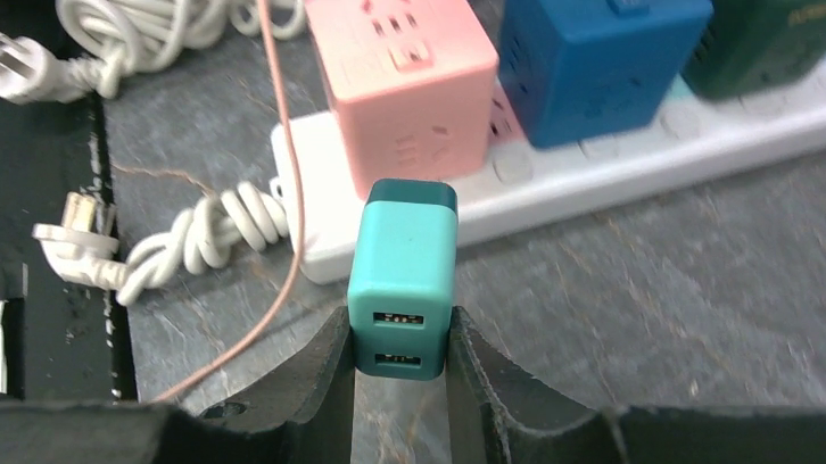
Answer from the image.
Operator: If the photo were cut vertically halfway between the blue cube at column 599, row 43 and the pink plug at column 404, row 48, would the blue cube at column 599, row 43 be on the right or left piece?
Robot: Right
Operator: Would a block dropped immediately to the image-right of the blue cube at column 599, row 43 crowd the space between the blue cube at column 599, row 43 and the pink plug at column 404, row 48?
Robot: No
